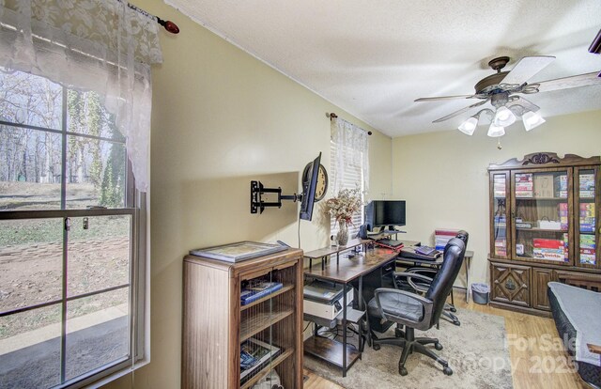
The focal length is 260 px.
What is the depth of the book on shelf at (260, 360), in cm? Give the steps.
Edge pixels: (240, 381), (281, 350)
True size ≈ 32.5 cm
Apparent size = sqrt((281 - 240)^2 + (381 - 350)^2) = 51 px
Distance from the camera = focal length * true size / apparent size = 260 * 32.5 / 51 = 165.7 cm
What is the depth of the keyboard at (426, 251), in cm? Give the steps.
Edge pixels: (414, 249), (438, 253)
True size ≈ 31.6 cm
Apparent size = sqrt((438 - 414)^2 + (253 - 249)^2) = 24 px
Distance from the camera = focal length * true size / apparent size = 260 * 31.6 / 24 = 342.3 cm
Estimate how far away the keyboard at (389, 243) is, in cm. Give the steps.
Edge pixels: (376, 242), (402, 244)
True size ≈ 36.4 cm
Apparent size = sqrt((402 - 376)^2 + (244 - 242)^2) = 26 px
Distance from the camera = focal length * true size / apparent size = 260 * 36.4 / 26 = 364.0 cm
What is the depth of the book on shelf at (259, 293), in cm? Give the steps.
Edge pixels: (240, 303), (282, 283)
True size ≈ 28.7 cm
Apparent size = sqrt((282 - 240)^2 + (303 - 283)^2) = 47 px
Distance from the camera = focal length * true size / apparent size = 260 * 28.7 / 47 = 158.8 cm
